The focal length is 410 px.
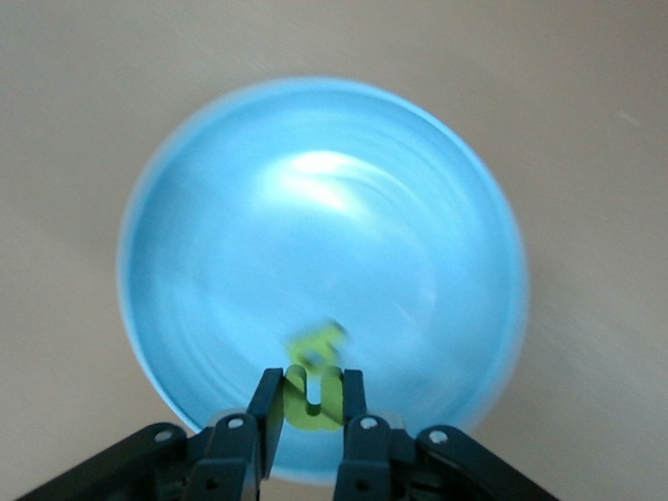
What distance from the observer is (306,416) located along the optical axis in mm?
154

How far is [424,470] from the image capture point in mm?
106

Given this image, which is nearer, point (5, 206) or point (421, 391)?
point (421, 391)

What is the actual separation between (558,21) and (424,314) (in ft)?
0.521

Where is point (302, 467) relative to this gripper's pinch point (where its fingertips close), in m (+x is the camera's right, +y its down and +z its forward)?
(-0.008, 0.051, 0.051)

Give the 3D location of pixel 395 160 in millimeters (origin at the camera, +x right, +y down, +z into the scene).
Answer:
(28, -47, 199)

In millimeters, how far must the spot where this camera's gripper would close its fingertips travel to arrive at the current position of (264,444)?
41

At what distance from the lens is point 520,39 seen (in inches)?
7.80

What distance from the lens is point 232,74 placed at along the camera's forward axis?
214 mm

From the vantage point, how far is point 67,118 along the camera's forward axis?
0.227 metres

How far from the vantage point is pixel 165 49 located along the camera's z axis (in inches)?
8.53

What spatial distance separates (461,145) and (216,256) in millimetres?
138

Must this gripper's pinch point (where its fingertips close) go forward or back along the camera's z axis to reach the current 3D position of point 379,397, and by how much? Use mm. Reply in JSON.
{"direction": "forward", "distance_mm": 54}

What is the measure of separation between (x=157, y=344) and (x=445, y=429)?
0.547ft

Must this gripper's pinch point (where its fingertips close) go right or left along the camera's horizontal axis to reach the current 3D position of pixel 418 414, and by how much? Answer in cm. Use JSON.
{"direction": "right", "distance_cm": 5.3}

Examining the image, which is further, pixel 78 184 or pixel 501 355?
pixel 78 184

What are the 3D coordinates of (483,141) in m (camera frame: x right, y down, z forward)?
(0.075, -0.058, 0.206)

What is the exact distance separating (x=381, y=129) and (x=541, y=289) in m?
0.117

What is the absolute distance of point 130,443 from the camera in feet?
0.350

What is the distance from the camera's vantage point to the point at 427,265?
8.16 inches

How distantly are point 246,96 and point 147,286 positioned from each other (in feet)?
0.376

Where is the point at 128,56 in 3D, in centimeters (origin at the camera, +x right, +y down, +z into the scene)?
(-11.4, -10.8, 21.9)

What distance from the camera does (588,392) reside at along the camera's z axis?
0.706 feet

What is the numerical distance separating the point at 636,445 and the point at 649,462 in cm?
1.2

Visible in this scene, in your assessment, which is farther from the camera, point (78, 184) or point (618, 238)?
point (78, 184)
